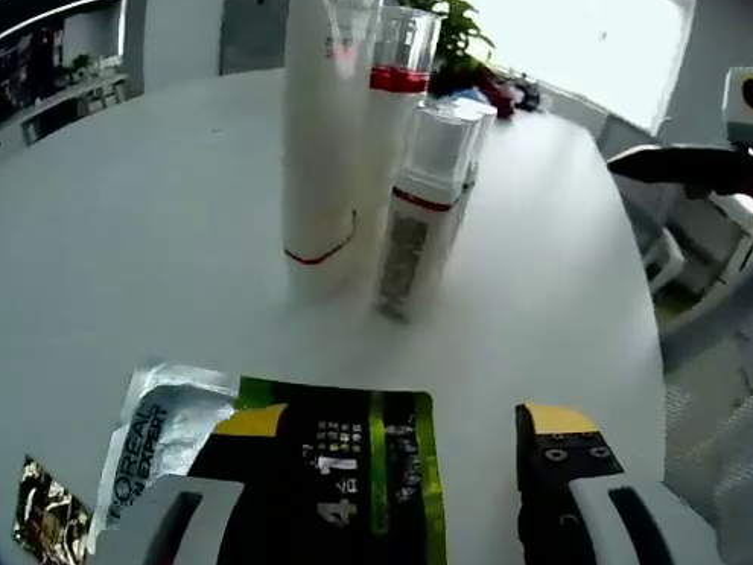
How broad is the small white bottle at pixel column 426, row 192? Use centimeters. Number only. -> 2.9
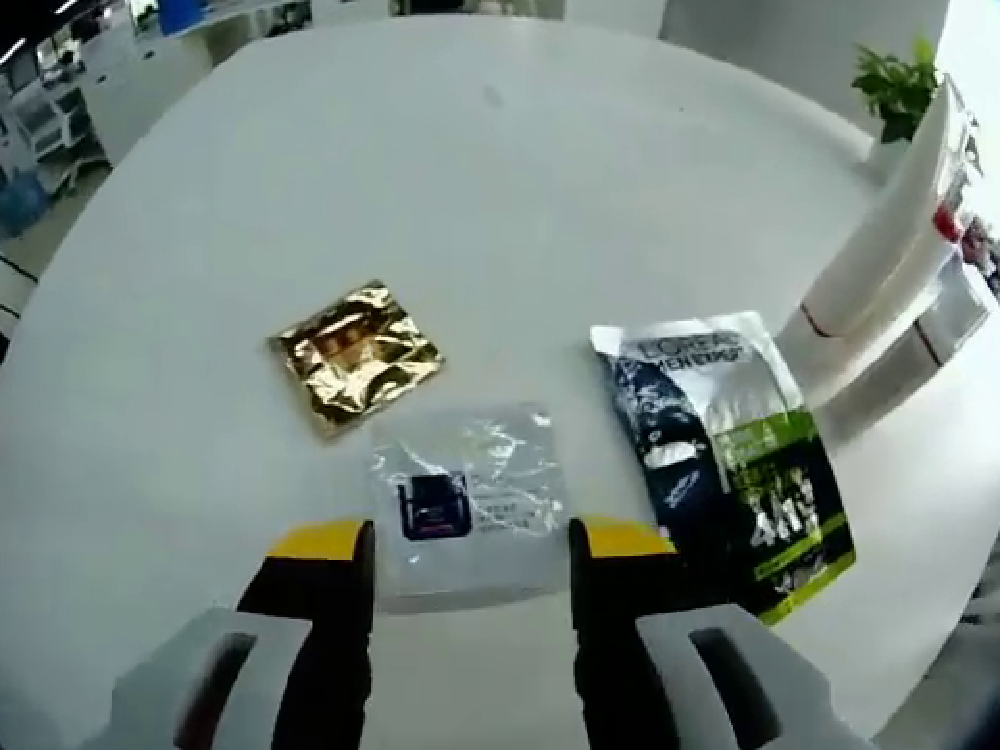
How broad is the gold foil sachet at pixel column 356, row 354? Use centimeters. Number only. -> 5.9
